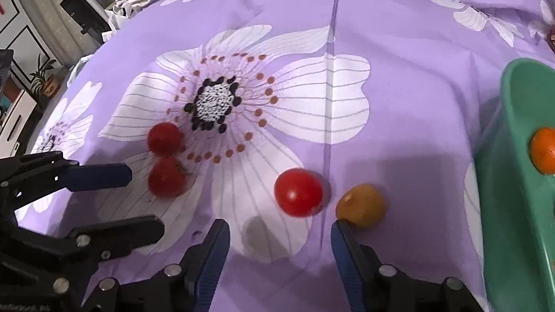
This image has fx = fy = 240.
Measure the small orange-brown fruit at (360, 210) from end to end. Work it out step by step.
True size ≈ 2.4 cm
Opposite edges: (354, 226), (371, 184)
Apparent size = √((371 − 354)² + (226 − 184)²) = 45 px
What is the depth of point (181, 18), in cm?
30.6
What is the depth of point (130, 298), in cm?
6.0
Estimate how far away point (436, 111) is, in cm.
12.9
